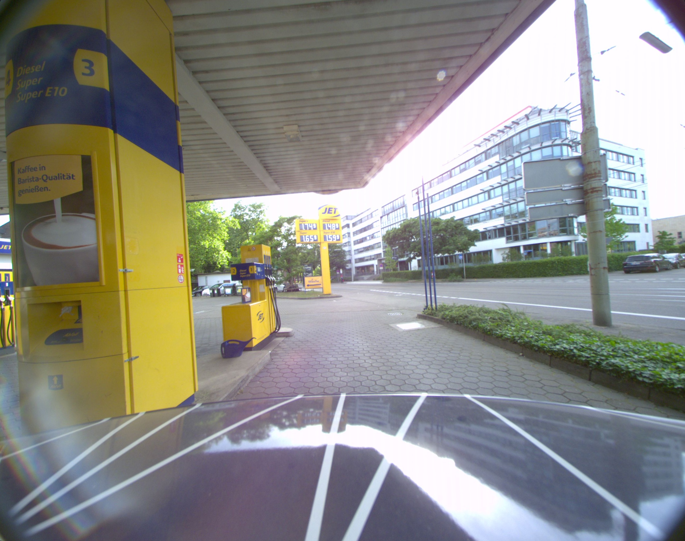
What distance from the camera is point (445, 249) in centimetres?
2946

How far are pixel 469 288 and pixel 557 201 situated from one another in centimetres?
1524

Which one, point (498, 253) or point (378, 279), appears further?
point (378, 279)

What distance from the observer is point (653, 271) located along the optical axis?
20.5m

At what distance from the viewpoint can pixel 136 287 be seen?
2.13 meters

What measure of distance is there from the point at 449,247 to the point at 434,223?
164 inches

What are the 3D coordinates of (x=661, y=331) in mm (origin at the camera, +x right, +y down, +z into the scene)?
(8068, 1468, 6104)

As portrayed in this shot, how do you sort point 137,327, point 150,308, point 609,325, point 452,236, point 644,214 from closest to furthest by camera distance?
point 137,327, point 150,308, point 609,325, point 452,236, point 644,214

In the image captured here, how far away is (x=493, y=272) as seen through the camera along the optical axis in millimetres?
29089

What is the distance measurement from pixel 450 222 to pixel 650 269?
17.1 metres

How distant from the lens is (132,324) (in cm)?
207

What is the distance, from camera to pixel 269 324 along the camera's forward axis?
5830 millimetres

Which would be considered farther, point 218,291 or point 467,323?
point 218,291

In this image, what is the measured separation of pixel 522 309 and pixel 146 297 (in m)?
12.3

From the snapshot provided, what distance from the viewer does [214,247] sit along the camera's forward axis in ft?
124

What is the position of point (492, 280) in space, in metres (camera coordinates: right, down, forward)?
(16.26, 0.84, 26.38)

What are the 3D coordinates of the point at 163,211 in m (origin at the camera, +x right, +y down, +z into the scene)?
(-1.87, -0.64, 2.49)

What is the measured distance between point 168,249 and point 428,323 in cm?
706

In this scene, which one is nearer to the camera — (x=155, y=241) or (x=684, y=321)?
(x=155, y=241)

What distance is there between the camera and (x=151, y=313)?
2.27 meters

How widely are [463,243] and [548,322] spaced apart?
76.1 ft

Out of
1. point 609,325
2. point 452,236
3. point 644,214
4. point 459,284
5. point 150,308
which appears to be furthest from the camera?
point 644,214

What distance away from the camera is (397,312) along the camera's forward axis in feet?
35.8
